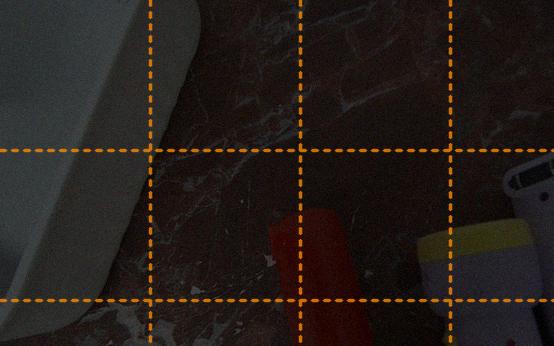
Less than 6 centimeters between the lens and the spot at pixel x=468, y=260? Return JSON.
{"value": false}
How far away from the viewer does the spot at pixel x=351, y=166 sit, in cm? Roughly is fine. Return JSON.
{"value_cm": 20}
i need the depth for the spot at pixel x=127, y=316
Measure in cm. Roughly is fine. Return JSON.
{"value_cm": 21}
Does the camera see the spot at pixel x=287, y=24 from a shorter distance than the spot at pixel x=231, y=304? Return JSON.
{"value": false}
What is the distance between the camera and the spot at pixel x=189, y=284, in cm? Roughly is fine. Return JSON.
{"value_cm": 21}
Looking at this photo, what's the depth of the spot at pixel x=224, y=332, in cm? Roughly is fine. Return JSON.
{"value_cm": 19}
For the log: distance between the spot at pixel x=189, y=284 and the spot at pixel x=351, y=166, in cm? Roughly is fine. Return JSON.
{"value_cm": 11}
